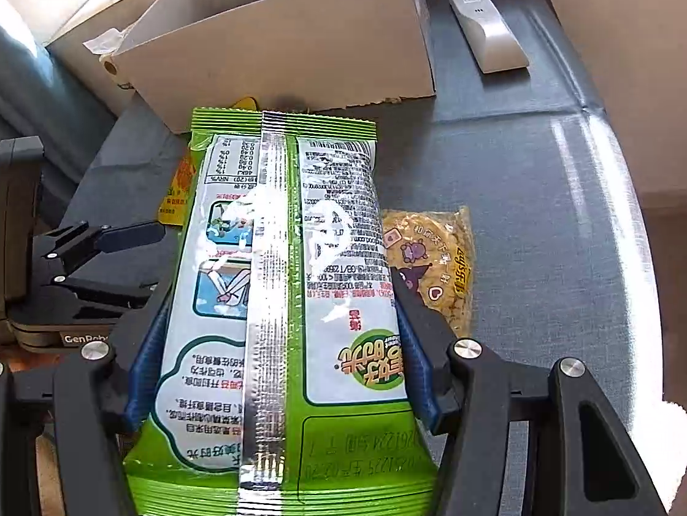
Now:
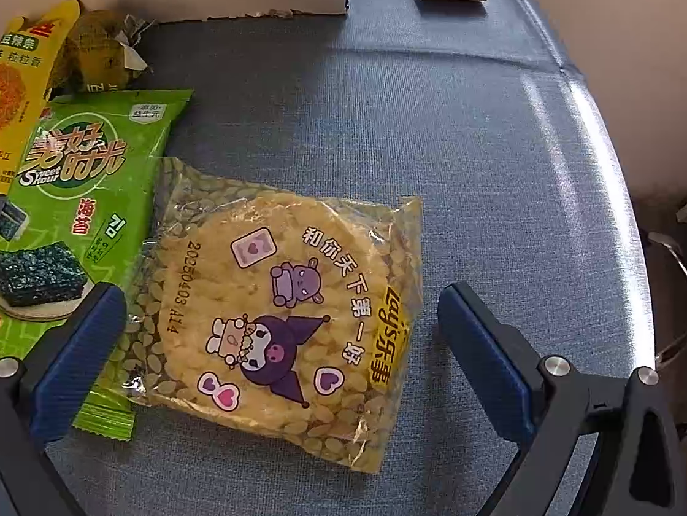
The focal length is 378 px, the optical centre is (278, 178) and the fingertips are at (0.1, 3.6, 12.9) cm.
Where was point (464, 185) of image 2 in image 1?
[510, 203]
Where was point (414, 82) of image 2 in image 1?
[481, 139]
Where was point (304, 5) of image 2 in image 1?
[406, 92]
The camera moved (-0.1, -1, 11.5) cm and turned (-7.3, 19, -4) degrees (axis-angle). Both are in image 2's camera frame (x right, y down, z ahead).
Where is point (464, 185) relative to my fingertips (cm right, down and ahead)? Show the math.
Same point in image 1: (510, 203)
Lens distortion: too large to triangulate
Depth by eye ~ 13.7 cm
Right of the camera ~ 7.4 cm
Down from the camera ~ 0.3 cm
Offset = (right, down, depth) - fingertips = (7.4, 0.3, 13.7) - (0.1, 3.6, 12.9) = (7.3, -3.3, 0.8) cm
Between the fingers? no
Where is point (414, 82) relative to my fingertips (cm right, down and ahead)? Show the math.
Same point in image 1: (481, 139)
Lens distortion: too large to triangulate
Depth by eye ~ 16.7 cm
Right of the camera ~ 6.5 cm
Down from the camera ~ -4.6 cm
Offset = (right, down, depth) - fingertips = (6.5, -4.6, 16.7) - (0.1, 3.6, 12.9) = (6.4, -8.2, 3.8) cm
Between the fingers? no
